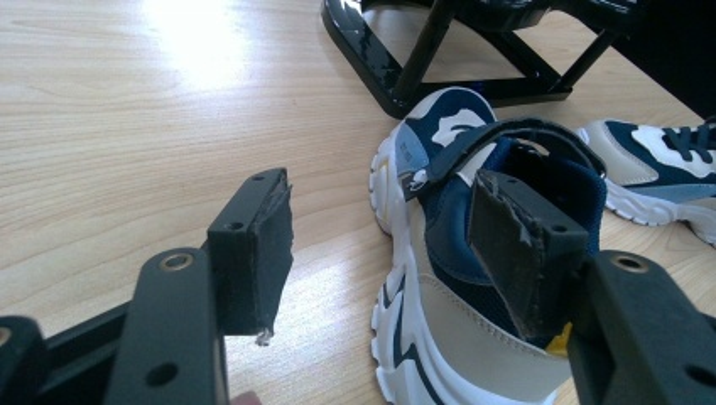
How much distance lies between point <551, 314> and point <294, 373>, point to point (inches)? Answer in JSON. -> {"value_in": 4.6}
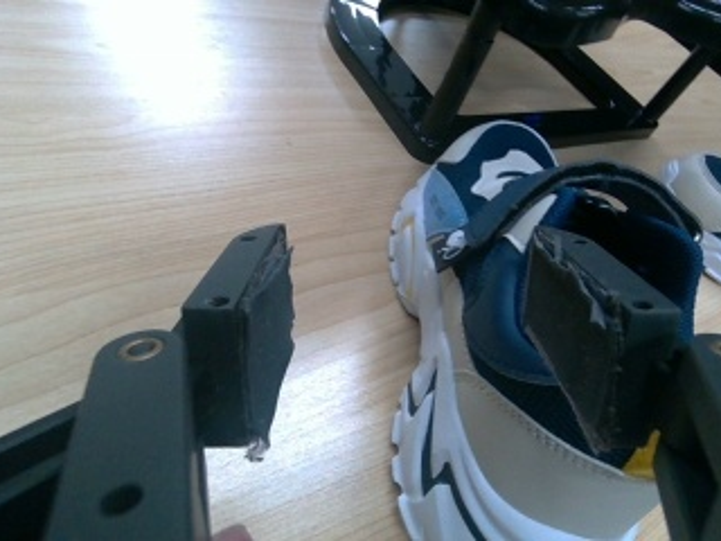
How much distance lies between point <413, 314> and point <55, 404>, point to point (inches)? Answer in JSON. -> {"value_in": 5.4}
